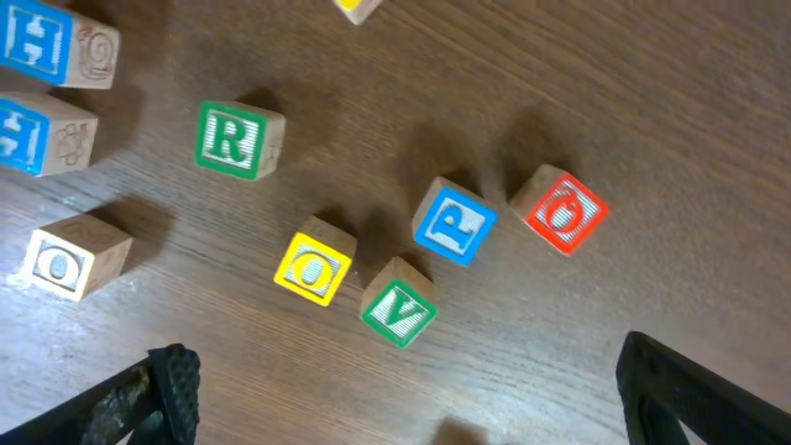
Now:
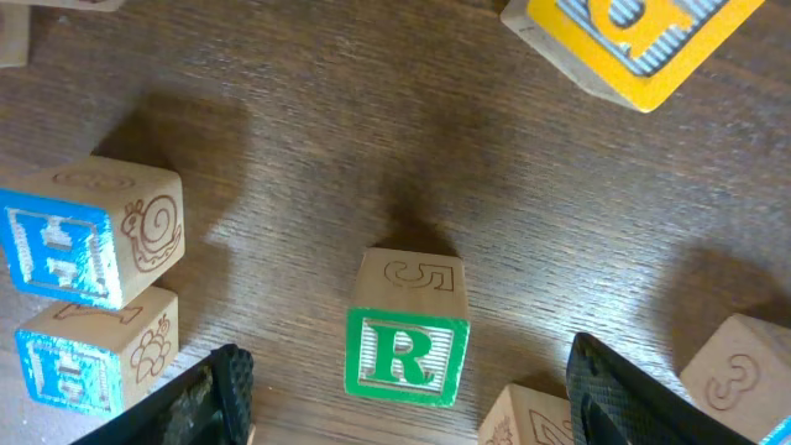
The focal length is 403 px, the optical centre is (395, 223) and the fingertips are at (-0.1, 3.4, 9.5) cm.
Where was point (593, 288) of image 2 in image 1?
[361, 148]
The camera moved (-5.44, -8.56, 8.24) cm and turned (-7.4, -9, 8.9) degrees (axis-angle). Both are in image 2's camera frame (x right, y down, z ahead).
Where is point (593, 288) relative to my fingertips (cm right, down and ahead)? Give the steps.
Match in image 1: (361, 148)
Lens distortion: small
Corrected for the turn = (361, 148) rotated by (7.4, 9, -8.9) degrees = (409, 94)
Parallax in y = 94 − 288 = -194 px
Pixels from centre = 94 − 223 = -129 px
Depth = (focal length × move down − pixels from centre × move ahead) / parallax = (403 × (-8.56) − (-129) × 8.24) / (-194) = (-3449.68 − (-1062.96)) / (-194) = -2386.72 / (-194) = 12.3 cm
Right of the camera = (x − centre x) × depth / focal length = (593 − 395) × 12.3 / 403 = 6.0 cm
Down from the camera = (y − centre y) × depth / focal length = (288 − 223) × 12.3 / 403 = 2.0 cm
Offset = (right, down, depth) − fingertips = (6.0, 2.0, 12.3) − (-0.1, 3.4, 9.5) = (6.1, -1.4, 2.8) cm
Would the fingertips close on that exact spot? no
